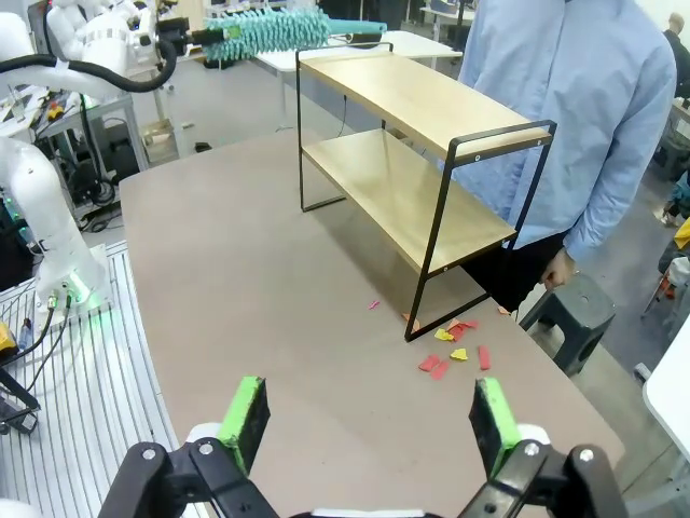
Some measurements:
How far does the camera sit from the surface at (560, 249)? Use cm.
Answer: Its depth is about 78.8 cm.
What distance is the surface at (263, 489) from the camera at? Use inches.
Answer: The depth is 18.0 in.
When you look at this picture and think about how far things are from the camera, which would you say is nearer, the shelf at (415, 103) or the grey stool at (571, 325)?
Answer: the shelf
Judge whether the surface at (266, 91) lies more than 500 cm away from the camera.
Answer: no
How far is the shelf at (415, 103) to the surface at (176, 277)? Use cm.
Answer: Best guess: 54.0 cm.
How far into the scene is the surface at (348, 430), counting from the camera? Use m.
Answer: Maybe 0.526 m.
